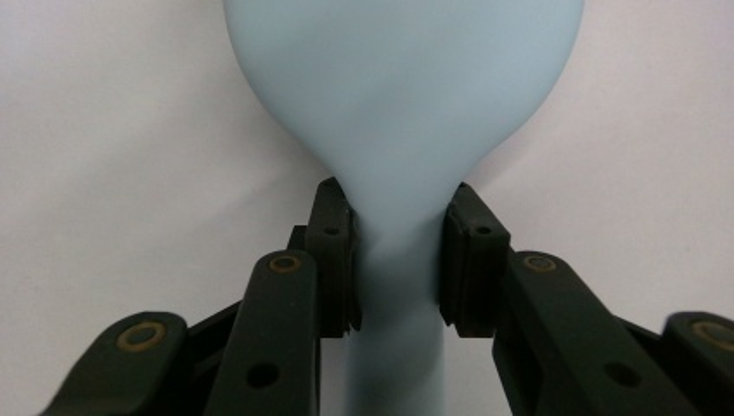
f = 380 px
In camera coordinates, the point at column 32, row 231 has a depth of 106 mm.
The point at column 501, row 262 appears at a camera distance of 75 mm.
The camera depth at the point at column 433, row 359 is 94 mm.
In camera coordinates, the point at column 575, row 92 has a depth of 118 mm.
The actual distance between the point at column 203, row 61 and the point at column 263, row 191 is close to 40 mm.
The camera sees the point at column 203, row 61 at a depth of 106 mm.
